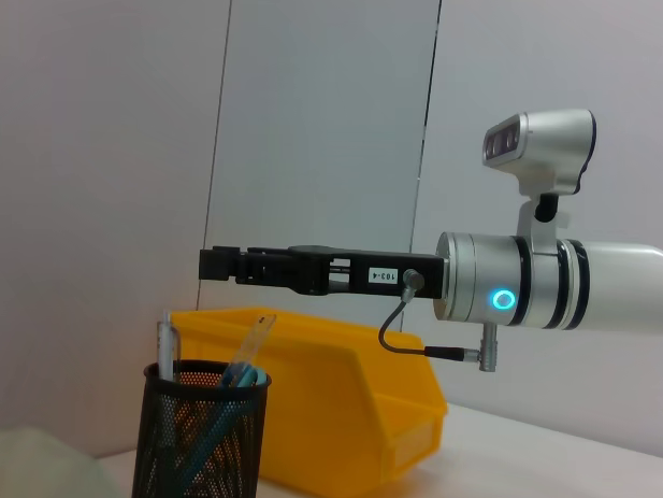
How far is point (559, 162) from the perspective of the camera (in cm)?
39.2

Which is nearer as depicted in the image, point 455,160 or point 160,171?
point 160,171

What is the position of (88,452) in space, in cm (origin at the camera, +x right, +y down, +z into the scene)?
(-19.9, 16.7, 53.8)

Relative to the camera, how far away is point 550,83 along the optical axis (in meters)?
0.871

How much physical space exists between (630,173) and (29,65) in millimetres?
678

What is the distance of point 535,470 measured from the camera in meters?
0.660

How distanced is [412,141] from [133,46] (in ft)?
1.612

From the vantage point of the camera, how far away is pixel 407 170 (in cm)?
94.1

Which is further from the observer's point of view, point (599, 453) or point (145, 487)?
point (599, 453)

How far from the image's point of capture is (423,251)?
95.3 centimetres

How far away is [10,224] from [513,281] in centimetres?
34.7

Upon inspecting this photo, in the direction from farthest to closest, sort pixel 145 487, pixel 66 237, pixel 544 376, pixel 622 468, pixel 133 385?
pixel 544 376 → pixel 622 468 → pixel 133 385 → pixel 66 237 → pixel 145 487

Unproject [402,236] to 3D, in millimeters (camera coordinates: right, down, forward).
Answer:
(103, -19, 948)

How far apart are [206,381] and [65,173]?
0.624 feet

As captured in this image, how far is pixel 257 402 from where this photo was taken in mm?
411

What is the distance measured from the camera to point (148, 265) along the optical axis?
571mm

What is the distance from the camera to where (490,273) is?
41.6cm

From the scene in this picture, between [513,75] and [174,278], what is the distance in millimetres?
556

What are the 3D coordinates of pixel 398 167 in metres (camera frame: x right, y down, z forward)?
(0.093, -0.115, 0.918)

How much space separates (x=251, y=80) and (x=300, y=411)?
333 millimetres

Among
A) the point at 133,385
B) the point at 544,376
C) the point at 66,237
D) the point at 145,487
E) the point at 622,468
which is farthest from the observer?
the point at 544,376

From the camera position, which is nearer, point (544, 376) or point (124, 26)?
point (124, 26)

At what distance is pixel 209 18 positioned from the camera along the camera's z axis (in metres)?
0.601
